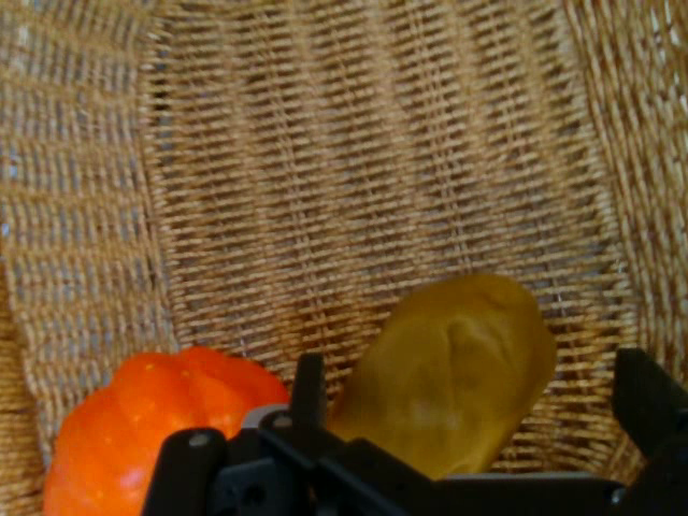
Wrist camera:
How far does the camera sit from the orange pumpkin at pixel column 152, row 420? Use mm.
193

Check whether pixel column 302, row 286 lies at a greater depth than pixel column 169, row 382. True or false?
True.

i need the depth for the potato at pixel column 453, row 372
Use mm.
185

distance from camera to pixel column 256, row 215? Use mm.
263

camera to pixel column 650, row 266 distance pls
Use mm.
220

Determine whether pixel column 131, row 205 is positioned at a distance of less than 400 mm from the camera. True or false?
True.

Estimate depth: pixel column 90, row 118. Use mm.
267

